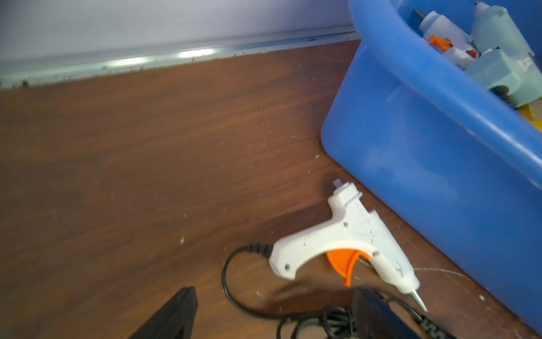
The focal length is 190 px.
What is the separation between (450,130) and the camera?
4.00 inches

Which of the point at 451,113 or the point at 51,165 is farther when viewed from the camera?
the point at 51,165

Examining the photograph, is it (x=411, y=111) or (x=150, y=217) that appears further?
(x=150, y=217)

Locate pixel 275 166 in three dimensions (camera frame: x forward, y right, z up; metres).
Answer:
(0.197, 0.005, 0.016)

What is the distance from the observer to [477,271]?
174 millimetres

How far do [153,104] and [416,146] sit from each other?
0.765 feet

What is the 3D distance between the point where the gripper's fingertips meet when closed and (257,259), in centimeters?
7.3

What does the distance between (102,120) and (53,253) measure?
111mm

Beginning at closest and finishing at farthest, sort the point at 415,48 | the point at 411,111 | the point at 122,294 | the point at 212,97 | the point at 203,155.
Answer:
the point at 415,48
the point at 411,111
the point at 122,294
the point at 203,155
the point at 212,97

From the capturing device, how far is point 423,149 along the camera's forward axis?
122mm

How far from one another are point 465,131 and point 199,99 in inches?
8.52

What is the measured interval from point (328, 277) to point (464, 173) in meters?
0.12

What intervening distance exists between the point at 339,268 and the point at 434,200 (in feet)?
0.29

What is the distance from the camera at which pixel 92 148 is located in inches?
6.67

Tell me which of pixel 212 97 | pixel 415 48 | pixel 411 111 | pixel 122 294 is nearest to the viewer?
pixel 415 48

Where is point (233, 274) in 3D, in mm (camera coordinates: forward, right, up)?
(159, -31, -71)

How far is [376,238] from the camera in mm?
167

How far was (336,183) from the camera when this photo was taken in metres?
0.20

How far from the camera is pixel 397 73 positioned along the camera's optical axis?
0.291ft

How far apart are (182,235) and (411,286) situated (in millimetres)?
198

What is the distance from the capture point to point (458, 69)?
0.08 m

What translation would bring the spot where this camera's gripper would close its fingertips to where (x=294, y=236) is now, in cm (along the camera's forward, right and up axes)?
(6.4, 1.9, 0.9)

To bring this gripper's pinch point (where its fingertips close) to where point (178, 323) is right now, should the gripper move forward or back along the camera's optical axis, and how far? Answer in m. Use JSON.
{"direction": "back", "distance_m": 0.022}

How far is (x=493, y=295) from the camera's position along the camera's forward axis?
0.19m

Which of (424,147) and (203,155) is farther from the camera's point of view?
(203,155)

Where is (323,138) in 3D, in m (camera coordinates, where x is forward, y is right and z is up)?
(0.199, 0.055, 0.044)

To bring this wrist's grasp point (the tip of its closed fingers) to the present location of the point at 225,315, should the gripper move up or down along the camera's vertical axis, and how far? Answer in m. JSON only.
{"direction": "down", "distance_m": 0.047}
